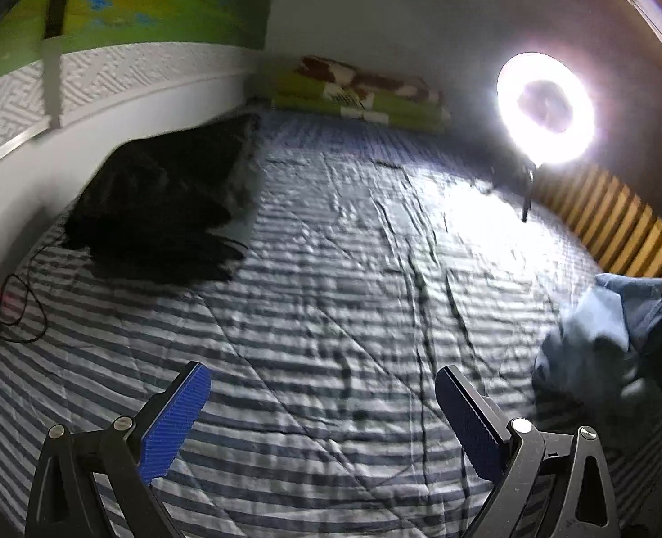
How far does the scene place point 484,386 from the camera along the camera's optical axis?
0.937 feet

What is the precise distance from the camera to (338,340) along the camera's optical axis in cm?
31.8

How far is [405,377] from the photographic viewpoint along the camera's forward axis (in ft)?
0.95

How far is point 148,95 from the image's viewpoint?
0.60 m

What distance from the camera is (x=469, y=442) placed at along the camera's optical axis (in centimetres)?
7.4

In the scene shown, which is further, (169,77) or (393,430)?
(169,77)

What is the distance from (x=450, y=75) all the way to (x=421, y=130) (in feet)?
1.76

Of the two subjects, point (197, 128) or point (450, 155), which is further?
point (450, 155)

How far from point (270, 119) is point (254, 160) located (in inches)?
36.09

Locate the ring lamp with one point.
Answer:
(546, 107)

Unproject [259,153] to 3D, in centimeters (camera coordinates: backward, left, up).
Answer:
(-43.2, 11.9, 19.7)

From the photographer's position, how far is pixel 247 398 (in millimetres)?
248

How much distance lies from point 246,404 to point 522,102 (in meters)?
1.04

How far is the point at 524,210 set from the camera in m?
0.70

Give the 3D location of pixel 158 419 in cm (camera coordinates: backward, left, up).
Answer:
(-6.5, 5.4, -4.7)

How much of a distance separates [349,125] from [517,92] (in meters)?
0.78

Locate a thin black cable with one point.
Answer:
(20,309)

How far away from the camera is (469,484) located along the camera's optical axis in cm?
19.3

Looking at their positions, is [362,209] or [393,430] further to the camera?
[362,209]

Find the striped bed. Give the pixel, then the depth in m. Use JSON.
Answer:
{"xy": [321, 291], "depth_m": 0.372}
